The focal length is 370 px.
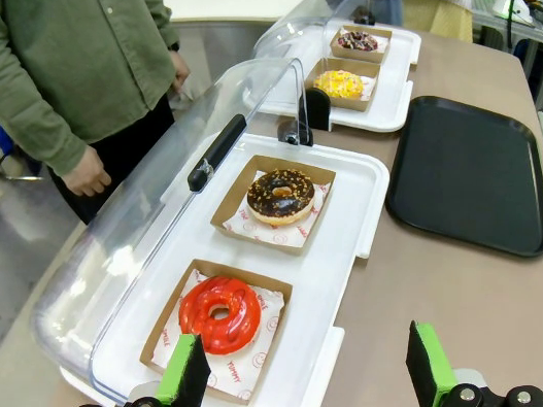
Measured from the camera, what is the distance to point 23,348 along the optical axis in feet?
4.44

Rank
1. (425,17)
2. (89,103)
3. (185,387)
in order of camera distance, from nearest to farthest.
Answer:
1. (185,387)
2. (89,103)
3. (425,17)

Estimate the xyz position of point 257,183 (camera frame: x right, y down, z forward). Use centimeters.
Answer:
(-2.0, -2.8, 52.7)

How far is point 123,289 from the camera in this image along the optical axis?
250mm

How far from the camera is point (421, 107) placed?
0.68m

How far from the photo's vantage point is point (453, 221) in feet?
1.61

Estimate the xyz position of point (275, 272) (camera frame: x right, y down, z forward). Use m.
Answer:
(0.005, 0.085, 0.457)

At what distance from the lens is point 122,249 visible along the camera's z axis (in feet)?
0.92

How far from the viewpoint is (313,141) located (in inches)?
24.74

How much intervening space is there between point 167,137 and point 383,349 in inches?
13.21

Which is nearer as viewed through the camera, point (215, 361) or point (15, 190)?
point (215, 361)

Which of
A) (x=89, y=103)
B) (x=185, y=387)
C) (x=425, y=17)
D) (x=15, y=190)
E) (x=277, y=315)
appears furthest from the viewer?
(x=15, y=190)

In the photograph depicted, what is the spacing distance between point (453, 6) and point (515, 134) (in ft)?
4.19

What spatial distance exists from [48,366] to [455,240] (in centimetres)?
159.8

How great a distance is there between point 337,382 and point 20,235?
2081 mm

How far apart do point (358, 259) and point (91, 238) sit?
318 millimetres

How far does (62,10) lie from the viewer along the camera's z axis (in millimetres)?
513

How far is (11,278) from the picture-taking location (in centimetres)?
161.1

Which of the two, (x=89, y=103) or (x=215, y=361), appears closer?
(x=215, y=361)

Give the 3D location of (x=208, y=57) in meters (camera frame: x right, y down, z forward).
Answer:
(-0.236, -0.552, 1.323)

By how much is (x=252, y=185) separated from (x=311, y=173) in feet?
0.29

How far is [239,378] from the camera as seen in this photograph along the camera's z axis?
37.0 centimetres

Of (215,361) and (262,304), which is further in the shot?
(262,304)
